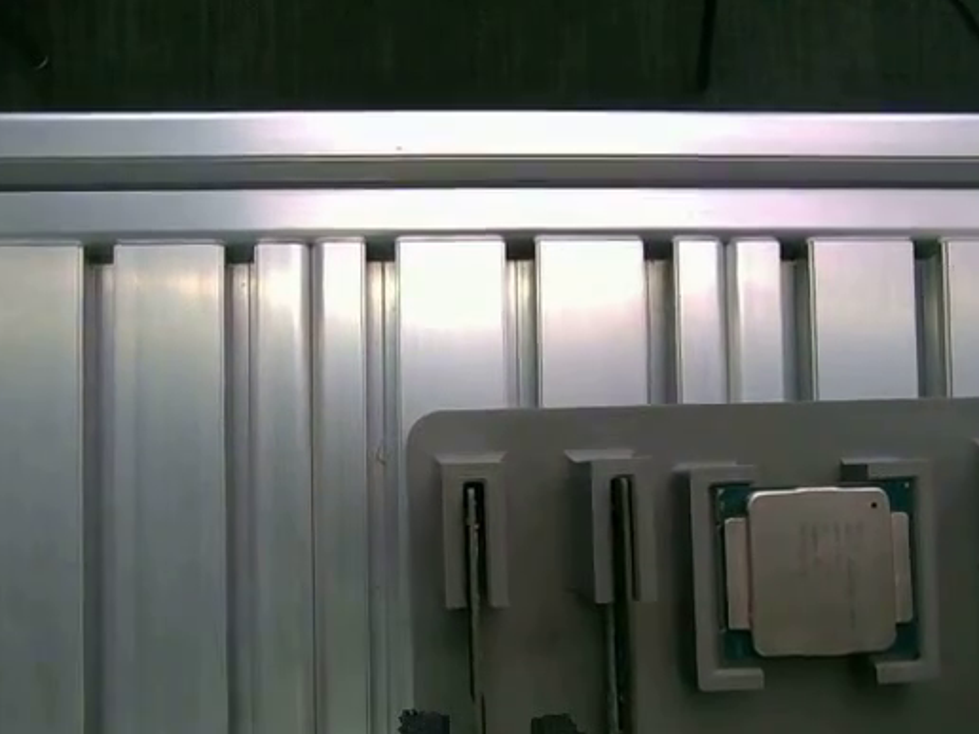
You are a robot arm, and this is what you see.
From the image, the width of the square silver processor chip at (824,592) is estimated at 38 mm.
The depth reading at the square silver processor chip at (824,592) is 191 mm.
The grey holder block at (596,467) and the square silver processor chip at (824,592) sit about 69 mm from each other.
